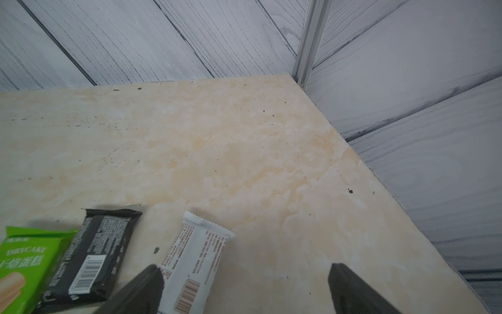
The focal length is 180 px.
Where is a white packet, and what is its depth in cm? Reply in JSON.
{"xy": [189, 266], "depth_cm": 14.4}
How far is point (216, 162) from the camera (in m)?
0.229
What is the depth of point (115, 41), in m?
0.314
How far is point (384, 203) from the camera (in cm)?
21.6
